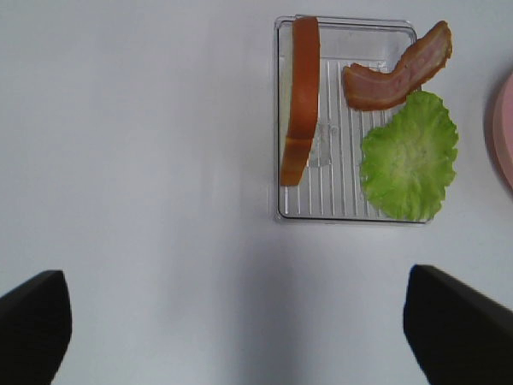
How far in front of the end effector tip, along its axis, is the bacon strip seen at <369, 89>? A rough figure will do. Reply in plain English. The gripper's remaining advance to be level with the bacon strip seen at <369, 89> is 34 centimeters.
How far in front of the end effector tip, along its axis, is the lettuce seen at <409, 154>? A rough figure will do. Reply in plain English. The gripper's remaining advance to be level with the lettuce seen at <409, 154> is 27 centimeters.
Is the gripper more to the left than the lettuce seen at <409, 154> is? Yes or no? yes
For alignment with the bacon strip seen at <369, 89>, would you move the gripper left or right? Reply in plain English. The lateral correction needed for the bacon strip seen at <369, 89> is to the right.
